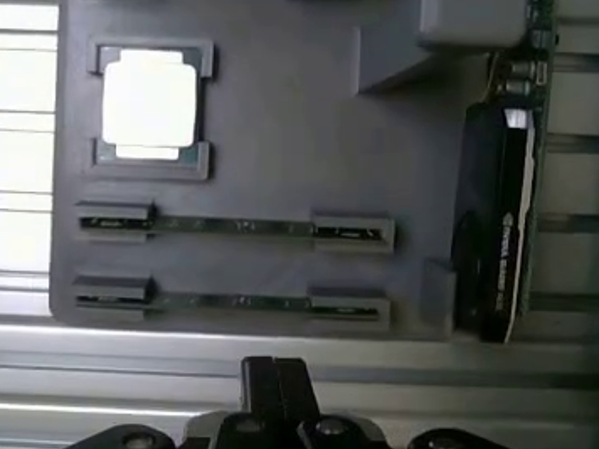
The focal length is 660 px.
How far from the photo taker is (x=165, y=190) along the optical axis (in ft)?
1.015

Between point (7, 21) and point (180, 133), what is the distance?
0.349 ft

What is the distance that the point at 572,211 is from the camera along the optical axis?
1.110ft

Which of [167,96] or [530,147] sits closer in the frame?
[530,147]

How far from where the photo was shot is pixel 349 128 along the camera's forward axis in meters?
0.315

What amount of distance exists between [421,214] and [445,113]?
0.049 meters

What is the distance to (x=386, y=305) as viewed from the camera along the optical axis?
12.14 inches

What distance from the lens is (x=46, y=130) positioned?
312 millimetres

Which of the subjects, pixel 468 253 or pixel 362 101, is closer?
pixel 468 253

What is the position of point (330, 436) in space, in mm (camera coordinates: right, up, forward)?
(5, -35, 112)

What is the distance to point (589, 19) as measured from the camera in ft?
1.084

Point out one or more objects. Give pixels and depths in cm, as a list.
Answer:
- grey holder tray [275,115]: 31.2 cm
- processor [152,106]: 29.3 cm

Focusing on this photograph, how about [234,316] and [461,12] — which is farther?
[234,316]

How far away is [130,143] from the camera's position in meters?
0.294

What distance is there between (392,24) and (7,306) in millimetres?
225

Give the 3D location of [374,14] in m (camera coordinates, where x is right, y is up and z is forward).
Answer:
(0.035, 0.099, 0.312)

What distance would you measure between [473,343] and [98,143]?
20.7 centimetres

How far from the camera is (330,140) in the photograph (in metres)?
0.315
